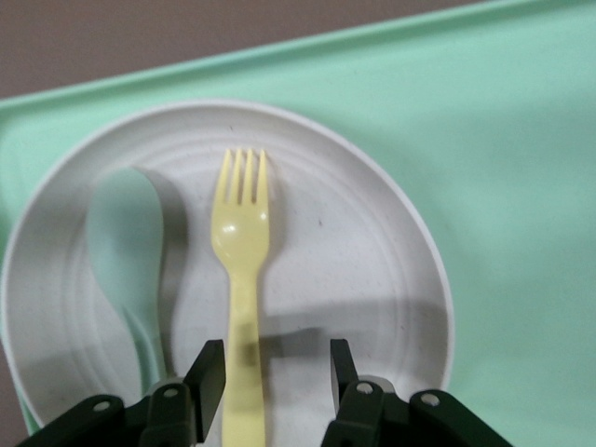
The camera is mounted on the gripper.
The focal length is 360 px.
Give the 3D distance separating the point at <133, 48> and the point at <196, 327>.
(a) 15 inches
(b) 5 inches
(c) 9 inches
b
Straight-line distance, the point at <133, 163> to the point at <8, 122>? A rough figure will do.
3 inches
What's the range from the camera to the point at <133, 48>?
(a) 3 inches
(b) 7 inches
b
